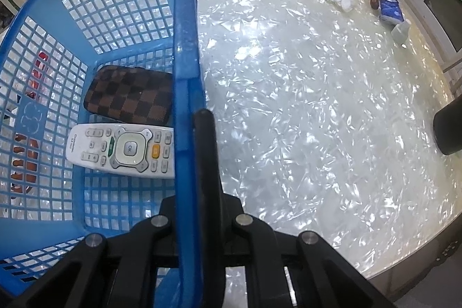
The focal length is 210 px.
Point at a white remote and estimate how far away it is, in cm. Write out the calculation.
Pixel: (127, 149)
Edge pixels: (119, 174), (123, 123)
Size in pixels = √((123 - 119)² + (174 - 123)²) = 51 px
Actual size ≈ 4.6 cm
Distance = focal length × actual size / size in pixels = 210 × 4.6 / 51 = 18.9 cm
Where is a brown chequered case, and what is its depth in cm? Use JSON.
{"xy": [125, 94], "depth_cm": 21.7}
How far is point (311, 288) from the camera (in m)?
0.045
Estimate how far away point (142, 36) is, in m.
0.244
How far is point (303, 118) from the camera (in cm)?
20.2
